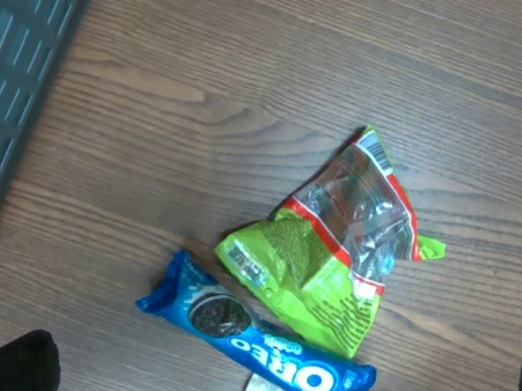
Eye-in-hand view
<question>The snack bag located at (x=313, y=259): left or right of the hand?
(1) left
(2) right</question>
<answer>2</answer>
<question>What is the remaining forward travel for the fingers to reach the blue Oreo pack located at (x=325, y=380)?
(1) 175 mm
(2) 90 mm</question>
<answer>1</answer>
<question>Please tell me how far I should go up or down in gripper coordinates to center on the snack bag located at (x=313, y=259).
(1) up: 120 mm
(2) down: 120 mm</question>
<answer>2</answer>
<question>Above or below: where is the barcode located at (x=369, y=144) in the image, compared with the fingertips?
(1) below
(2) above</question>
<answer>2</answer>
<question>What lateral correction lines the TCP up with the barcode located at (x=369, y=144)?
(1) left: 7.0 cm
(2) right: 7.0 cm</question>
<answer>2</answer>
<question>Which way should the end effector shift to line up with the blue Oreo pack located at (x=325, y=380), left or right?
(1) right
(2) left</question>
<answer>1</answer>
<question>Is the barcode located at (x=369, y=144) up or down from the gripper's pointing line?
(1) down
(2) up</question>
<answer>1</answer>
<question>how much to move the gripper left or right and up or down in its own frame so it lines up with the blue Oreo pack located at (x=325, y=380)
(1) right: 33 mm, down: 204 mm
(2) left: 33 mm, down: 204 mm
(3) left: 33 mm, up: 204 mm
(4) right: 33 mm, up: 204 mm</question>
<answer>1</answer>
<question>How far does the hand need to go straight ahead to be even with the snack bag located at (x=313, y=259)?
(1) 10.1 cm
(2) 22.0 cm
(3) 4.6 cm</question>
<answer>2</answer>
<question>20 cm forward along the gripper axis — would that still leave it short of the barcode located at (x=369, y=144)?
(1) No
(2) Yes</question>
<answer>2</answer>
